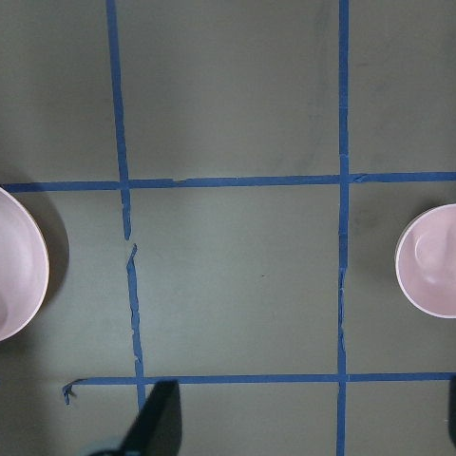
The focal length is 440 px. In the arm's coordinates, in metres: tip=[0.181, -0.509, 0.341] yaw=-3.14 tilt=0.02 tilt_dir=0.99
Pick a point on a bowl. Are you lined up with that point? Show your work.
Bowl: at (455, 249)
Where the gripper would land: (295, 244)
Error right in the image ≈ 0.180 m
Error up in the image ≈ -0.009 m
Image right, in the arm's axes = (cos(yaw), sin(yaw)) = (cos(-3.14), sin(-3.14)) = (-1.000, -0.002)
Image up, in the arm's axes = (-sin(yaw), cos(yaw)) = (0.002, -1.000)
Move = error right · image right + error up · image up = 0.180 · (-1.000, -0.002) + (-0.009) · (0.002, -1.000) = (-0.180, 0.009) m
New position = tip + move = (0.181, -0.509) + (-0.180, 0.009) = (0.001, -0.500) m
Length of the move = √((-0.180)² + 0.009²) = 0.180 m
Lined up (within 0.02 m)? 0.180 ≥ 0.02, so no
